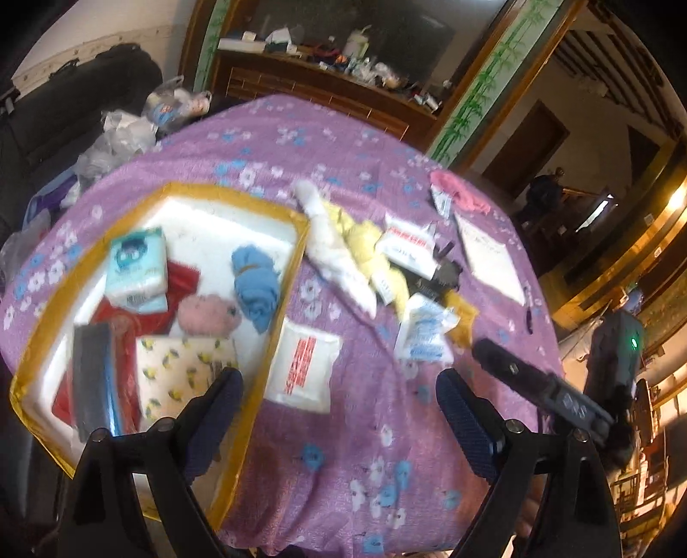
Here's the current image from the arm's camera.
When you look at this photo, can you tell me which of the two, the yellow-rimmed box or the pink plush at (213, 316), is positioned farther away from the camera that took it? The yellow-rimmed box
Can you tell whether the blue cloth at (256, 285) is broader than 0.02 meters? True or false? True
